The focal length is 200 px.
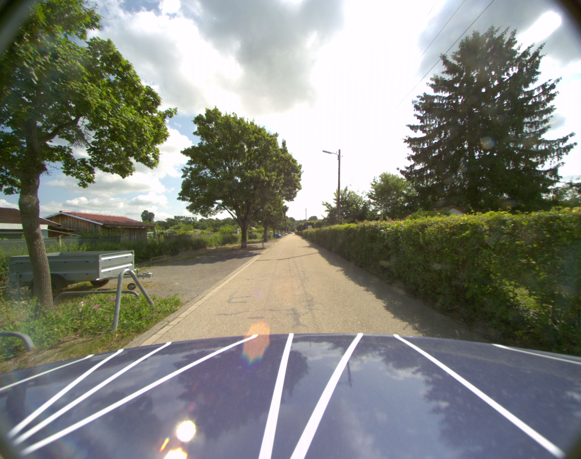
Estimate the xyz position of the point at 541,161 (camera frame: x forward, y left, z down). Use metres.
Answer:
(12.96, -15.84, -4.43)

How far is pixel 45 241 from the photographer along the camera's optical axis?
26.7 ft

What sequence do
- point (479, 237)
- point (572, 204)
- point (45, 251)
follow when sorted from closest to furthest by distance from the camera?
point (479, 237), point (45, 251), point (572, 204)

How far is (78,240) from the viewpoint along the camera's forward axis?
9395 millimetres

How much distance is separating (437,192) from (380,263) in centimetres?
1415

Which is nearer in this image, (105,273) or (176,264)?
(105,273)

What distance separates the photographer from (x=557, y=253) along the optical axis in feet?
6.80

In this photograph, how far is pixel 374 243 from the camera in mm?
6885

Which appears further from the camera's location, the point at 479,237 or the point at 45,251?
the point at 45,251

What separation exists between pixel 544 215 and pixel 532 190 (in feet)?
5.74

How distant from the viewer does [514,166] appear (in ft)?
48.3

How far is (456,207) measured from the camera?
43.9 feet

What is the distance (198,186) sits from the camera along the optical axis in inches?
557

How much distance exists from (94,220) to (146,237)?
3822mm

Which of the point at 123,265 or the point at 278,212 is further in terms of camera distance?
the point at 278,212

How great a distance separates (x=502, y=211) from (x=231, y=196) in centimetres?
1694

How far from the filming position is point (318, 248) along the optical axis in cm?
1780

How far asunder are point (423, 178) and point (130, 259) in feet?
70.0

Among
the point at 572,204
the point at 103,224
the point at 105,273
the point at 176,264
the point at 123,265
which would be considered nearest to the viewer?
the point at 105,273

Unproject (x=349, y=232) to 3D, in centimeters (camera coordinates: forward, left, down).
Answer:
(936, -264, 6)

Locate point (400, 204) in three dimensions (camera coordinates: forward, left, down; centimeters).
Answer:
(1935, -1030, -262)

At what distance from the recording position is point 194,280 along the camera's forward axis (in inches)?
290

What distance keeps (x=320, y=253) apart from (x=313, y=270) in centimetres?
577
